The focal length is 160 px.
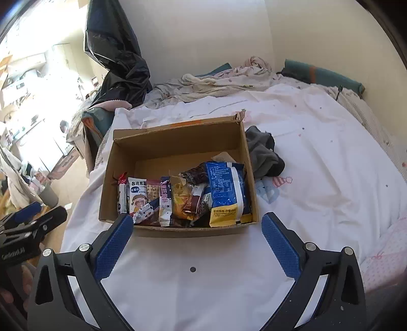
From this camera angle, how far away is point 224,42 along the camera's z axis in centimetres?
127.1

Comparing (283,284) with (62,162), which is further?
(62,162)

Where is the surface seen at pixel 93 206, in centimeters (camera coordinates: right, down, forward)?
(-31.2, 11.3, 38.7)

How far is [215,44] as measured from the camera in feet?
4.236

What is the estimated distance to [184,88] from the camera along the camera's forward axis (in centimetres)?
116.6

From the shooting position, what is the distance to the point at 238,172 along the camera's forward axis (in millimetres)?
260

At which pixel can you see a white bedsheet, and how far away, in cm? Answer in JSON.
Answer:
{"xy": [318, 163], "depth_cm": 31.8}

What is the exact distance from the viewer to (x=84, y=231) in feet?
1.049

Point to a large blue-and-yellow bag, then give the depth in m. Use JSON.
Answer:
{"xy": [227, 191], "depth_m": 0.246}

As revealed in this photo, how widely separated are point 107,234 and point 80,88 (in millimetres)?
3629

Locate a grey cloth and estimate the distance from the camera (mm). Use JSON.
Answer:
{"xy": [262, 153], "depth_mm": 343}

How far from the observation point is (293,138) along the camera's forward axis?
1.370 feet

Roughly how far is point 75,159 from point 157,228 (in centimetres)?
240.2

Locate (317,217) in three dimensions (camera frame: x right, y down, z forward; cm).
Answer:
(24.5, 9.8, 23.9)

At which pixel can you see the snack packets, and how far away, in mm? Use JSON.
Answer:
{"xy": [183, 198], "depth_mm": 270}

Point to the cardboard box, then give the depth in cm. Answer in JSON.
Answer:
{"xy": [178, 143], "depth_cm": 33.8}

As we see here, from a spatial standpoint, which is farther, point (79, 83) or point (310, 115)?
point (79, 83)

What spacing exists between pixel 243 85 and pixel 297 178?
733mm

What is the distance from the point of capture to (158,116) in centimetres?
75.2

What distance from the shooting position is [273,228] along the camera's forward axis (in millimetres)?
86

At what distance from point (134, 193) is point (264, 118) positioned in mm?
505

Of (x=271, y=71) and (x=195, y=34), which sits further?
(x=195, y=34)
